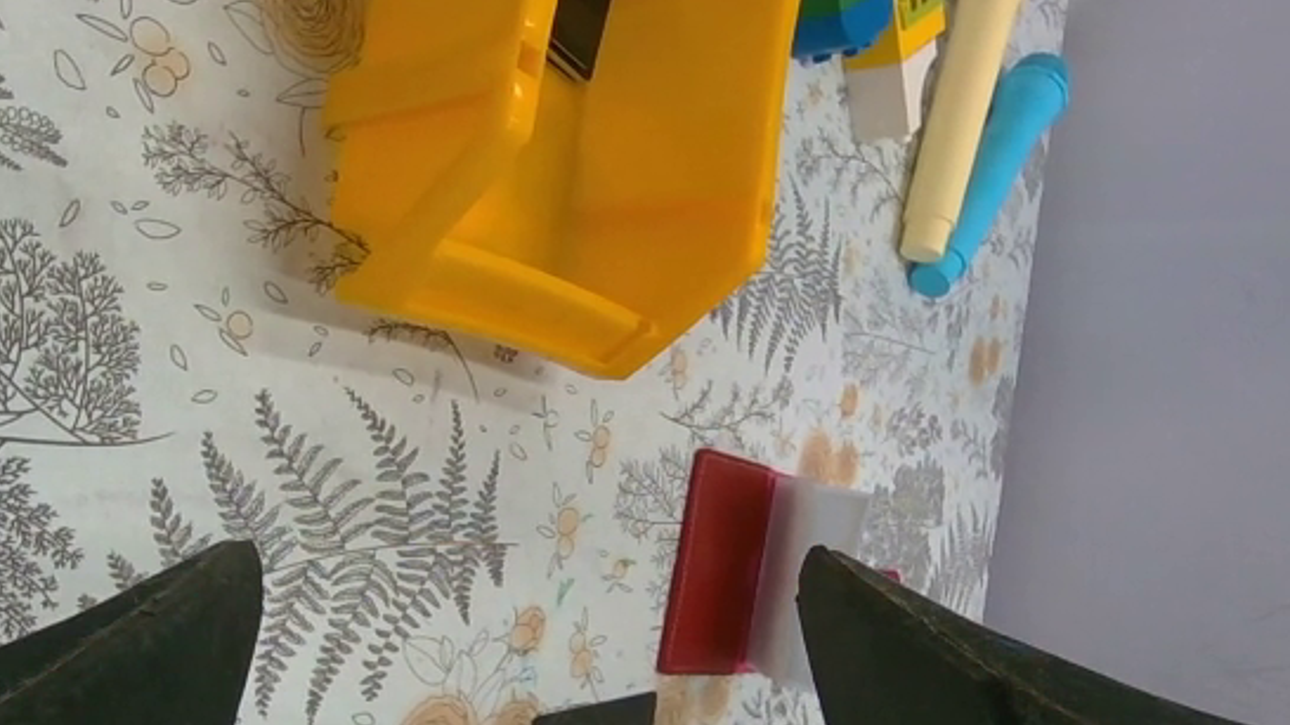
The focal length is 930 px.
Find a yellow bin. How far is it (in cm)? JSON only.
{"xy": [565, 220], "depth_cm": 33.4}
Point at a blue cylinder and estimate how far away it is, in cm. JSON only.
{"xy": [1033, 90], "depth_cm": 63.9}
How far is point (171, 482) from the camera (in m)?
0.237
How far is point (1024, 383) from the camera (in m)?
0.833
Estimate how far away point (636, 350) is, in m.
0.310
